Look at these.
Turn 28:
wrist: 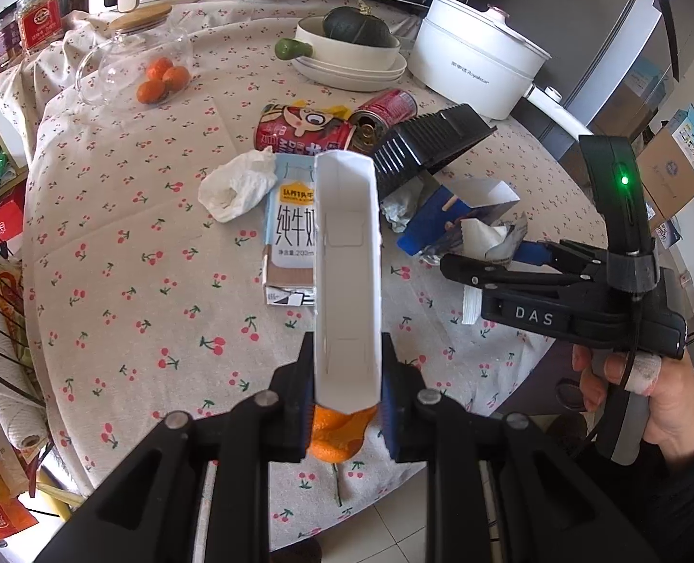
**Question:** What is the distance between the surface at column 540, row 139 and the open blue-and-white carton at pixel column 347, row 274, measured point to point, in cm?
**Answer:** 72.3

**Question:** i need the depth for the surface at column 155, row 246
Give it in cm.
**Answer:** 19.7

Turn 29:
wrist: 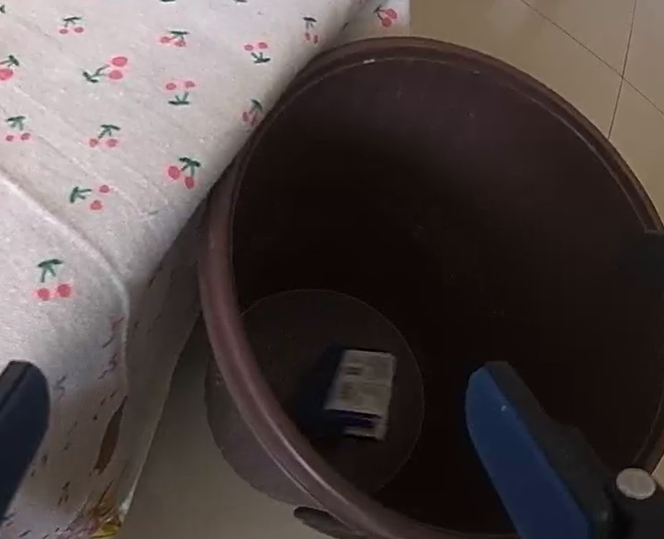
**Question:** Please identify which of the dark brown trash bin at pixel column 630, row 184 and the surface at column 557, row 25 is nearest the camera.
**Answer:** dark brown trash bin at pixel column 630, row 184

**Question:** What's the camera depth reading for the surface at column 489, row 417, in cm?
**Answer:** 10.2

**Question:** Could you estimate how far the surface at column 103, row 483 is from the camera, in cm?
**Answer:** 26.1

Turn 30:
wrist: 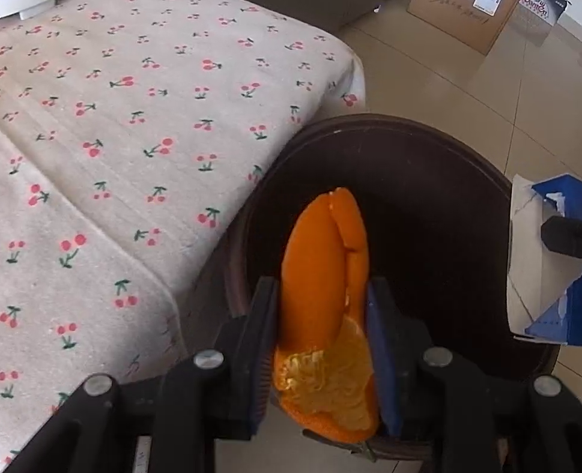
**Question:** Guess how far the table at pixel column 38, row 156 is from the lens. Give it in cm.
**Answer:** 17.8

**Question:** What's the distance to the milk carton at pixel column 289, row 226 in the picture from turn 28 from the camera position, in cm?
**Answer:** 19.3

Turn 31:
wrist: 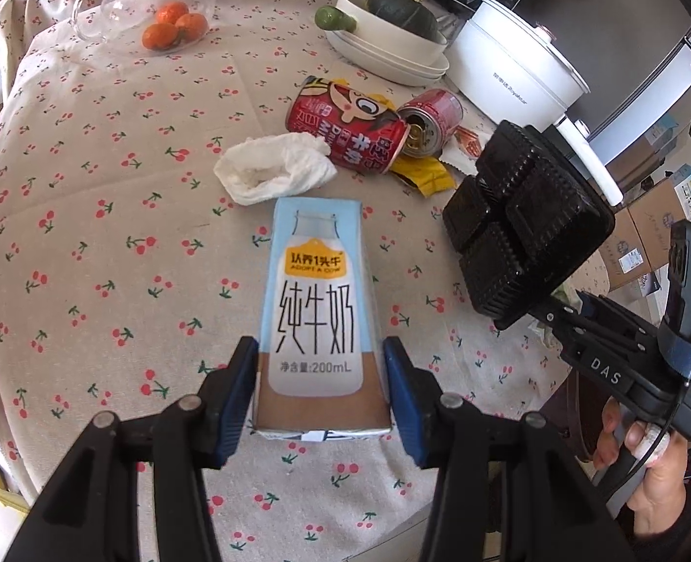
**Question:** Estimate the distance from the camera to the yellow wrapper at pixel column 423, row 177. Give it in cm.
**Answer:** 24.1

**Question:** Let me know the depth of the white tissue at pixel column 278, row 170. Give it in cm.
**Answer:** 15.8

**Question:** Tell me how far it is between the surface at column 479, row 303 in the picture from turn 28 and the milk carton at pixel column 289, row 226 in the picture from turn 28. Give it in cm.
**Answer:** 14.4

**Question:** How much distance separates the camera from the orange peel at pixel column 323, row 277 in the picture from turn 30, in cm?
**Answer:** 11.1

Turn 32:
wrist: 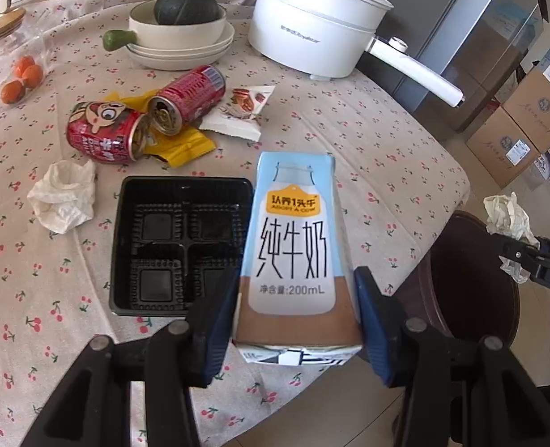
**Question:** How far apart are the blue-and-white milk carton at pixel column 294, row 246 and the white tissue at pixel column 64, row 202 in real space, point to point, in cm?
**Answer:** 20.5

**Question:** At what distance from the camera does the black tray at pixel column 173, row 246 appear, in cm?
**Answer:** 21.0

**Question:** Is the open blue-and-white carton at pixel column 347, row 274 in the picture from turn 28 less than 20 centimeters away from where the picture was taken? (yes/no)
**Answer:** yes

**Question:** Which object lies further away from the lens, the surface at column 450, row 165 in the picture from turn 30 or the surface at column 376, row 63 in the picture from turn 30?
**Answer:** surface at column 376, row 63 in the picture from turn 30

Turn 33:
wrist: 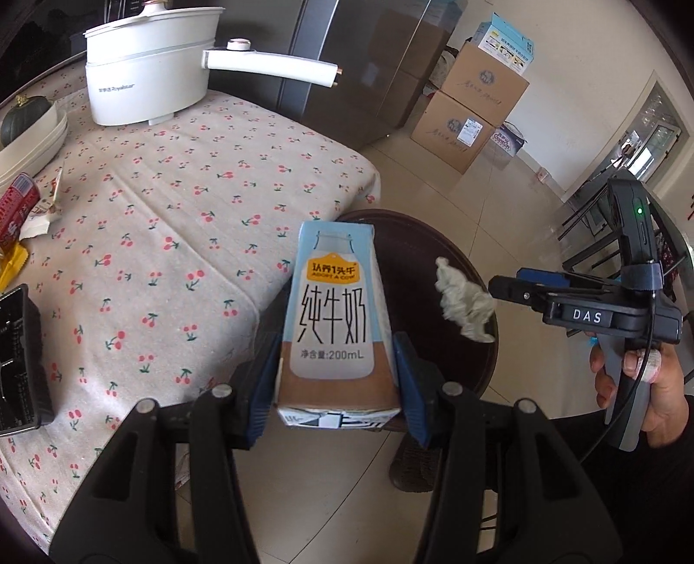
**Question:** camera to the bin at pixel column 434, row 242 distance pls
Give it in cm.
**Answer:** 35.0

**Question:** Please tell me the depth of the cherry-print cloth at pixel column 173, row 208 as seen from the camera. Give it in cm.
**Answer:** 21.1

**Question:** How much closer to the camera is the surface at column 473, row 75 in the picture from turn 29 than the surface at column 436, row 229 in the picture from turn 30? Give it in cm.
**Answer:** 5.3

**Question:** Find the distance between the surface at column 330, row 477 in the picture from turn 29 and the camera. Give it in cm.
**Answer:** 18.1

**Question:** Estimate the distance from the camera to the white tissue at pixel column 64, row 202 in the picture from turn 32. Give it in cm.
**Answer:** 18.5

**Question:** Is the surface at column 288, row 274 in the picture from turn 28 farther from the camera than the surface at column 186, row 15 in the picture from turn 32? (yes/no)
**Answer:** no

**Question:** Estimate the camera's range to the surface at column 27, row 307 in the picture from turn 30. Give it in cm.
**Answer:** 13.6

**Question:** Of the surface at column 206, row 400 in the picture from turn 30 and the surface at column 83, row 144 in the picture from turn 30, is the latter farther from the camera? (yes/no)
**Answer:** yes

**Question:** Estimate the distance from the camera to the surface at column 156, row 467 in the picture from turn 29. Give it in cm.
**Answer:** 42.4

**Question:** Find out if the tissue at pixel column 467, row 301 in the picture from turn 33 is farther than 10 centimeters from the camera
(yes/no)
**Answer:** yes

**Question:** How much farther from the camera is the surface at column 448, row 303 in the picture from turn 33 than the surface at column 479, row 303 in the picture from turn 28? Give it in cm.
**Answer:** 5.7

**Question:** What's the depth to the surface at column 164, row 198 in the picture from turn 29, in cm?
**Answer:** 17.3

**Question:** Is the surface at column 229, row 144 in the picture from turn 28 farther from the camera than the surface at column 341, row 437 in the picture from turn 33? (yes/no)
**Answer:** no

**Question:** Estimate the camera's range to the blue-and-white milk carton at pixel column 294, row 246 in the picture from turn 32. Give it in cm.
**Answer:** 11.4

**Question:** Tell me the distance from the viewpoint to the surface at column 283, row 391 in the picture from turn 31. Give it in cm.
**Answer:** 9.8

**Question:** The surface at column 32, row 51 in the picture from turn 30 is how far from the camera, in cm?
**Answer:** 22.9

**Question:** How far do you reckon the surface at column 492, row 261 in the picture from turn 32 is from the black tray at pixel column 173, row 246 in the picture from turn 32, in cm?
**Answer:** 52.8

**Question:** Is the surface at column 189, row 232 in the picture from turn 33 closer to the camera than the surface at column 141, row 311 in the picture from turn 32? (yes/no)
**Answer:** no

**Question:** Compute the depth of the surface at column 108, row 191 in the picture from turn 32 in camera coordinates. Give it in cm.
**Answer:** 22.9

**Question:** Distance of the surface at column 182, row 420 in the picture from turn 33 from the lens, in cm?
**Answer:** 6.5

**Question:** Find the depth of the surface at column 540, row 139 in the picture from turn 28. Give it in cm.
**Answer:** 54.1

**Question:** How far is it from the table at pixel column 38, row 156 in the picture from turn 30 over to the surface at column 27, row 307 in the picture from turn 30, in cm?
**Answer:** 9.3

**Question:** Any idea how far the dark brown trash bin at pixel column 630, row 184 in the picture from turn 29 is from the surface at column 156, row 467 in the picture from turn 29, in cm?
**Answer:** 40.0

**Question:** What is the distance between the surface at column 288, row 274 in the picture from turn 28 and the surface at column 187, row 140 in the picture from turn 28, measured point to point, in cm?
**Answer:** 20.8

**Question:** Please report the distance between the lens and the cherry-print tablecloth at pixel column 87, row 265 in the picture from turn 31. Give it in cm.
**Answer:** 12.6

